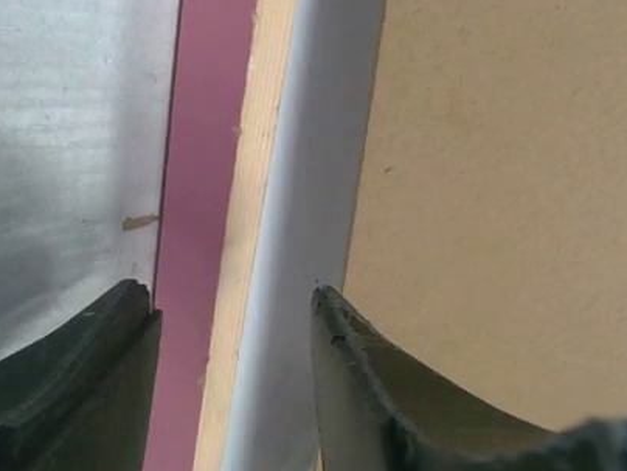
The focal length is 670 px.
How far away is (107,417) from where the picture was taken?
0.096 metres

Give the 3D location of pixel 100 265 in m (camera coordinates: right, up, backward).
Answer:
(-0.050, -0.007, -0.155)

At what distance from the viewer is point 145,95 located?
0.480 feet

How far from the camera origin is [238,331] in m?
0.184

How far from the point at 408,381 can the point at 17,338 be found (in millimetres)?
91

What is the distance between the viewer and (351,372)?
0.095 m

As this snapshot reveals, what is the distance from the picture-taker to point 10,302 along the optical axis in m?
0.135

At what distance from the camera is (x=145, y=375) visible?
0.127 m

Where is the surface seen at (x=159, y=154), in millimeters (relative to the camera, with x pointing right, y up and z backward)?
(-37, 19, -158)

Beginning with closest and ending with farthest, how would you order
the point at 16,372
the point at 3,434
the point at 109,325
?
the point at 3,434, the point at 16,372, the point at 109,325

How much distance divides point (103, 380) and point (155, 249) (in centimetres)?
7.9

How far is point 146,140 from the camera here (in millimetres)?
152

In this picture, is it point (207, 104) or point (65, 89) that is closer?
point (65, 89)

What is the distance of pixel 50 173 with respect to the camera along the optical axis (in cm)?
13.1

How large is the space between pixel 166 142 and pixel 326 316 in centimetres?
6.5

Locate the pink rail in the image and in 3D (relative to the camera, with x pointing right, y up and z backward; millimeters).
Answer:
(219, 72), at (-22, 37, -152)

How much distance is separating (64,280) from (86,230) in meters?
0.012

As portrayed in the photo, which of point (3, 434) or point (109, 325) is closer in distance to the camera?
point (3, 434)
